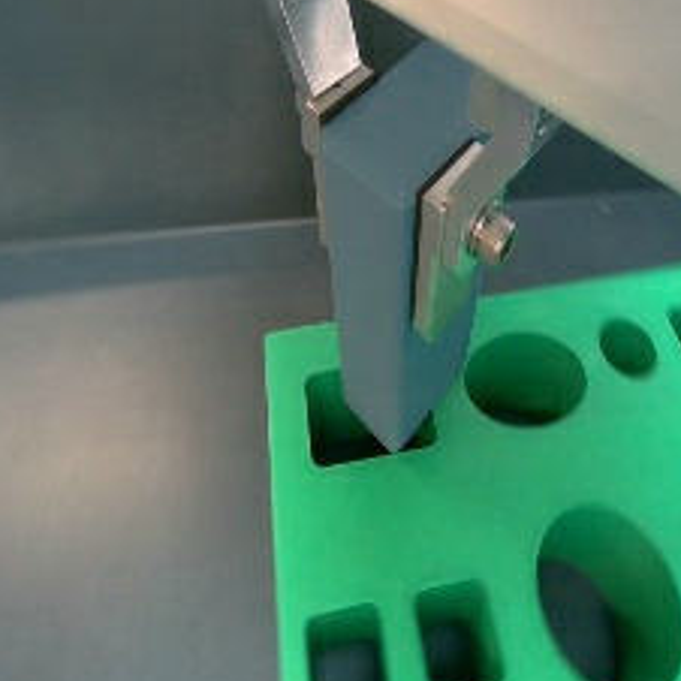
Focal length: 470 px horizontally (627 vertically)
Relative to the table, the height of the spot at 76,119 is 0.06 m.
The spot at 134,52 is 0.08 m above the table.
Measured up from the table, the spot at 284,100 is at 0.06 m.
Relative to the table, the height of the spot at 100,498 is 0.00 m.
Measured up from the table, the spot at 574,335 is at 0.05 m.
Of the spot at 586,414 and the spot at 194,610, the spot at 194,610 is lower.
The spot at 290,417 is 0.05 m above the table.
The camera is 0.22 m above the table.
